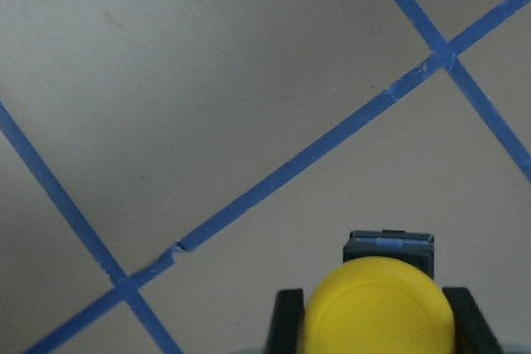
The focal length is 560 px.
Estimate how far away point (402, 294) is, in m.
0.140
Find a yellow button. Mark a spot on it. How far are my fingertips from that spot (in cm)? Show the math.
Where the fingertips would meet: pixel (372, 323), depth ≈ 16.0 cm
Yellow button: pixel (378, 317), depth ≈ 13.9 cm
Forward = object depth − fingertip depth = 13.9 − 16.0 = -2.1 cm
Right of the fingertips ≈ 0.0 cm
Down from the fingertips ≈ -0.9 cm
Straight-line distance = √(forward² + right² + down²) = √((-2.1)² + 0.0² + (-0.9)²) = 2.3 cm
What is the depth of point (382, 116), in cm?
33.7
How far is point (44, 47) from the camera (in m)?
0.346
